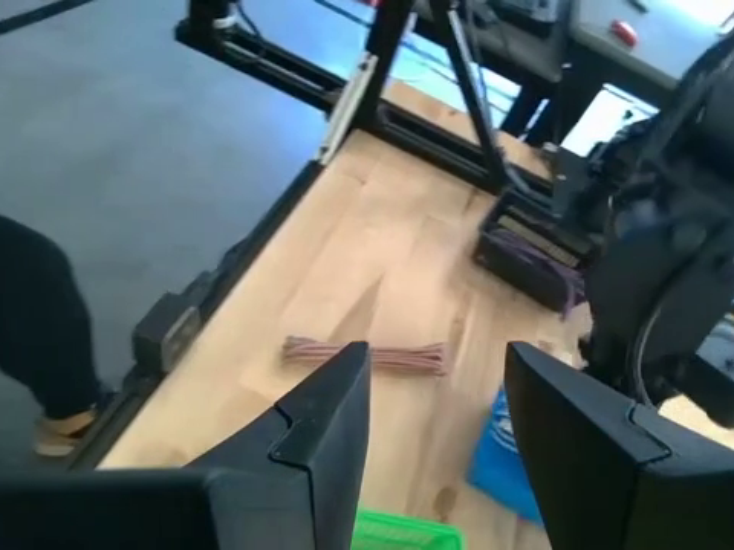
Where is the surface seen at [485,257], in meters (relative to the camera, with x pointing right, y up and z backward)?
(0.145, 0.021, -0.597)

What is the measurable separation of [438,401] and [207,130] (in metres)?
1.824

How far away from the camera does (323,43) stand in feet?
8.772

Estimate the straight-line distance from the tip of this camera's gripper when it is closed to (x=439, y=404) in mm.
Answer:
382

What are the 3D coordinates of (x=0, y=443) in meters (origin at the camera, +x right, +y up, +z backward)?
(-0.831, -0.385, -1.167)

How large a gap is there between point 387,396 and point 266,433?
0.407m

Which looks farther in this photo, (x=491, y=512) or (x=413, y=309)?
(x=413, y=309)

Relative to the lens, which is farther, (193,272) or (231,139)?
(231,139)

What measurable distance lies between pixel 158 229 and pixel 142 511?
68.25 inches

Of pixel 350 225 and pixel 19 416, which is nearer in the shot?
pixel 350 225

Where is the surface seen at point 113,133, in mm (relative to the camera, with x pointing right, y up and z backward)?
(-919, 516, -1857)

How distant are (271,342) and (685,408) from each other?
1.584 ft

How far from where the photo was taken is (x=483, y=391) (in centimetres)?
49.5

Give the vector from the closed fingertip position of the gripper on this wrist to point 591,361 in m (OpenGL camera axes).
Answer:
(0.140, -0.042, -0.229)

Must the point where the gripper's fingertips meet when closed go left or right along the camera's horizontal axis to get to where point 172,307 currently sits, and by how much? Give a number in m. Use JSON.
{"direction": "left", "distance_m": 0.169}

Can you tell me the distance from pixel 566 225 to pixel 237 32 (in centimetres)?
55.0

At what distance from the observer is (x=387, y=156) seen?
0.706m

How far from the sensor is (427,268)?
584 mm

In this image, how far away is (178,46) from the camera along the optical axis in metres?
2.330

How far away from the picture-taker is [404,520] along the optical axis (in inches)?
13.31

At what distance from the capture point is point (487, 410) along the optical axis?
482mm

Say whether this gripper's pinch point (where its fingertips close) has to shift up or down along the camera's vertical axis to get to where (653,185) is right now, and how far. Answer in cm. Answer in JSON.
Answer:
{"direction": "up", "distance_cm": 6.8}

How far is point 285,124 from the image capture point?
2.171 meters

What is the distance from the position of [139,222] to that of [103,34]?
1.153 m

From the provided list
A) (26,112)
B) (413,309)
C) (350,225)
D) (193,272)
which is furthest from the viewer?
(26,112)

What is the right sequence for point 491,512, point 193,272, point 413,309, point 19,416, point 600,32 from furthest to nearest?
point 193,272 > point 19,416 > point 600,32 > point 413,309 > point 491,512

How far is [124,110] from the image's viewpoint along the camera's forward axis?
195.1 centimetres
